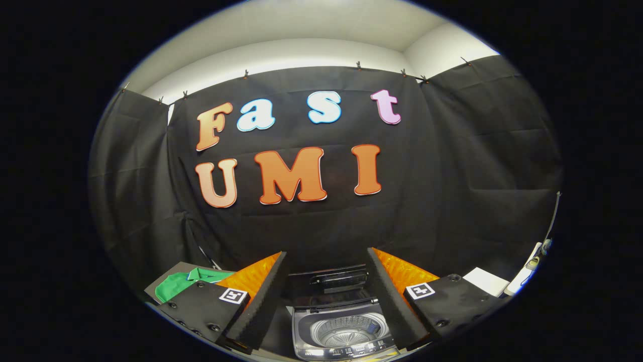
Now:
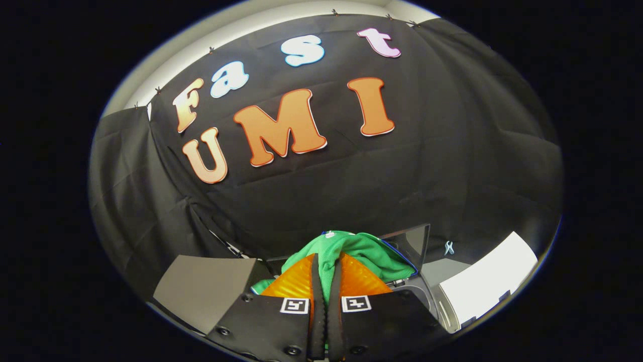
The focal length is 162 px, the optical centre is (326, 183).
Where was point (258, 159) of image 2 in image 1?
[267, 198]
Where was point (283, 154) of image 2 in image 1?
[289, 199]
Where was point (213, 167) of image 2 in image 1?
[222, 193]
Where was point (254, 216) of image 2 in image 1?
[247, 244]
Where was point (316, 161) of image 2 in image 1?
[315, 209]
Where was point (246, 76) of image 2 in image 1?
[272, 120]
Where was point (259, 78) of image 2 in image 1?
[283, 126]
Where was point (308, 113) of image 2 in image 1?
[317, 169]
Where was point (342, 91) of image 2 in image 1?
[347, 154]
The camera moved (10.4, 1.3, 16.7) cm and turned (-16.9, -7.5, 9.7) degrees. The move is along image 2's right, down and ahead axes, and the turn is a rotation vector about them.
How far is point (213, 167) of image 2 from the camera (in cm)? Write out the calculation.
Same point in image 1: (222, 193)
Lens distortion: too large to triangulate
Depth ≈ 70.8 cm
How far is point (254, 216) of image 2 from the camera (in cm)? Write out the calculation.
Same point in image 1: (247, 244)
Lens distortion: too large to triangulate
Depth ≈ 85.6 cm
